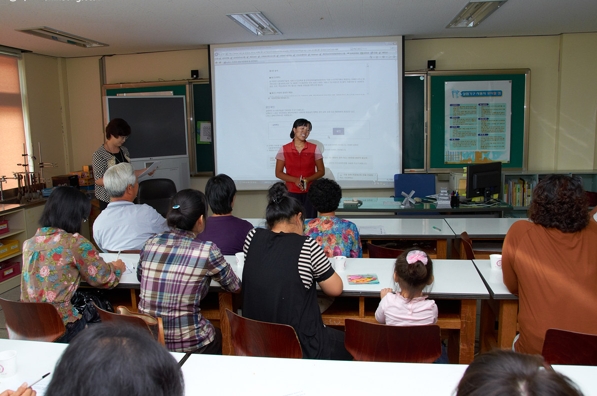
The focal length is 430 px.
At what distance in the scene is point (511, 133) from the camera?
5.54 metres

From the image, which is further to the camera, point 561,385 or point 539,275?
point 539,275

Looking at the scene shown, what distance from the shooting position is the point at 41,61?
597 cm

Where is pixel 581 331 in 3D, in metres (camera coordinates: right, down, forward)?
(1.21, 0.57, 1.85)

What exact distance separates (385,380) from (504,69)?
200 inches

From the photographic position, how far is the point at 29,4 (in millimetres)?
3726

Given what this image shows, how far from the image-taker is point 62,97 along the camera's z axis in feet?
20.8

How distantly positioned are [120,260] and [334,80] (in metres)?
3.83

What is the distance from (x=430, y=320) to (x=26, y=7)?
417 cm

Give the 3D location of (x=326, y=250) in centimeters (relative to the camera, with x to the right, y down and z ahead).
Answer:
(17, 32, 266)

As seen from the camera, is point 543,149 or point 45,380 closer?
point 45,380

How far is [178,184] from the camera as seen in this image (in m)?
5.73

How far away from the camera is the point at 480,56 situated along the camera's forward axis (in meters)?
5.48

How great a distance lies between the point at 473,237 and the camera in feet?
11.1

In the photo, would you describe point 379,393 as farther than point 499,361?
Yes

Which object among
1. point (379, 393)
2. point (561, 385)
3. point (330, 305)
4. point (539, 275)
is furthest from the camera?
point (330, 305)

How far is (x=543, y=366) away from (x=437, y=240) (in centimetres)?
291

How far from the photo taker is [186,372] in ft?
4.91

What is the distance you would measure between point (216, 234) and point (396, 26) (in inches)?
137

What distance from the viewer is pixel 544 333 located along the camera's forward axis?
6.15 ft

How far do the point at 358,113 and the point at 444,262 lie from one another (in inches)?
129

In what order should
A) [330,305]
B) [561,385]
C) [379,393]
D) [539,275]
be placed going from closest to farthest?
[561,385], [379,393], [539,275], [330,305]

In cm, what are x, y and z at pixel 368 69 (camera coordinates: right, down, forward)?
(88, -161, 544)
